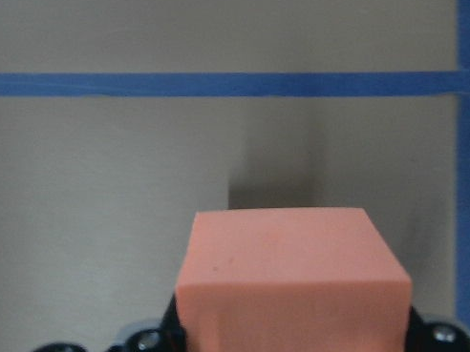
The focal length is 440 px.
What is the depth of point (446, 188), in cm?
18.4
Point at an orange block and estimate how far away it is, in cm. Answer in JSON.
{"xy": [280, 283], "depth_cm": 11.8}
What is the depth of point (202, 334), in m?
0.12
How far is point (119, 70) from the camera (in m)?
0.19
